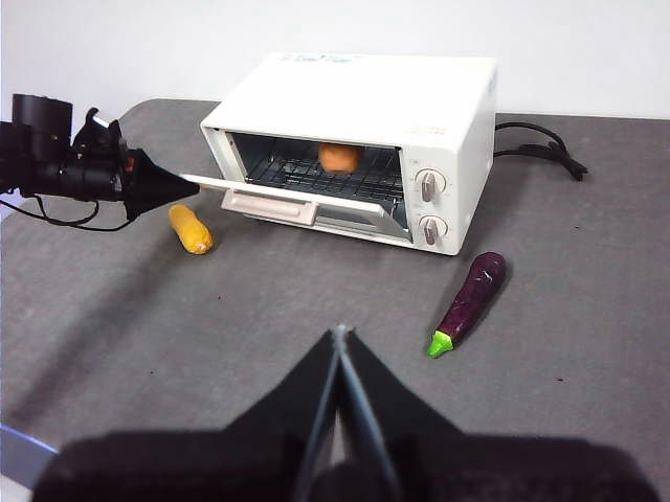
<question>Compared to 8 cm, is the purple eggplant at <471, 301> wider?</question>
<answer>no</answer>
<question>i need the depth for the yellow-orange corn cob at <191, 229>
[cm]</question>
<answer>75.2 cm</answer>
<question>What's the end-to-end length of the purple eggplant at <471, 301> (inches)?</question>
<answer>6.0 in</answer>
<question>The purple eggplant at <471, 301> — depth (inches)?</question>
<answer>22.8 in</answer>
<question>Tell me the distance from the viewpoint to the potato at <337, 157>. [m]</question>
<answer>0.621 m</answer>
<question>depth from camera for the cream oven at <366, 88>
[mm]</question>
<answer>633 mm</answer>
